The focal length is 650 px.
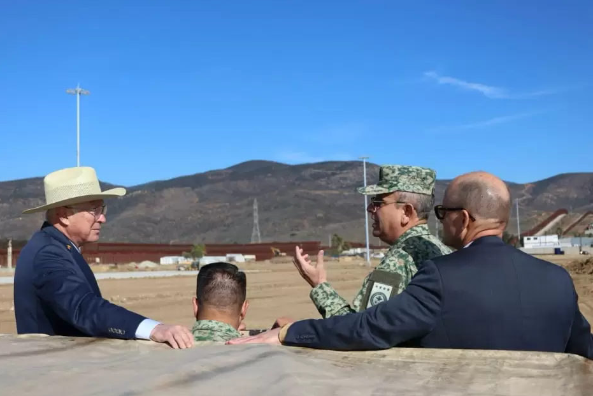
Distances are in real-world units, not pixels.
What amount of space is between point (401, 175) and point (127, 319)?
1.86 metres

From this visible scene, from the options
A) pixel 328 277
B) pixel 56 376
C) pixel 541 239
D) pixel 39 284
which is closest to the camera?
pixel 56 376

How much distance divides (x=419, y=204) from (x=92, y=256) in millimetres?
52407

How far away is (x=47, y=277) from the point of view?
3.11m

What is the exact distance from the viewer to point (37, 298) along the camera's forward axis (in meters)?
3.19

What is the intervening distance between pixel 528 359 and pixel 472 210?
27.8 inches

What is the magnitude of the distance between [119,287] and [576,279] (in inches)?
688

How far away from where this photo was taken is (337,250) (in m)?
76.4

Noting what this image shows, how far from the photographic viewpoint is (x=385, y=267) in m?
3.33

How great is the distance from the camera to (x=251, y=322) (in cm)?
1340

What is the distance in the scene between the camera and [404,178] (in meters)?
3.81

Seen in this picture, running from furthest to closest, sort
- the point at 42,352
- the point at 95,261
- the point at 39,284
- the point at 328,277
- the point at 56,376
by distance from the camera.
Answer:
the point at 95,261 → the point at 328,277 → the point at 39,284 → the point at 42,352 → the point at 56,376

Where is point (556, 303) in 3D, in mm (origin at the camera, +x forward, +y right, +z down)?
(2461, 989, 400)

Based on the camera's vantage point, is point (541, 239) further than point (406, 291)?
Yes

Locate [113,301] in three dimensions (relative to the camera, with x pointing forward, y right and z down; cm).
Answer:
(1868, -528, 298)

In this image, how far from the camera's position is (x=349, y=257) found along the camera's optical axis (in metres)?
65.0

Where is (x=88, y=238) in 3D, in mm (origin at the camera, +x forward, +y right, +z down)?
(3689, -1184, 229)

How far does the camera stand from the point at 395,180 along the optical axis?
12.5ft

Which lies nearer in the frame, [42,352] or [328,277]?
[42,352]

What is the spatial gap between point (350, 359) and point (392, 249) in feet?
4.54

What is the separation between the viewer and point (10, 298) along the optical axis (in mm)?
19758

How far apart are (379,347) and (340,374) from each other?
372mm
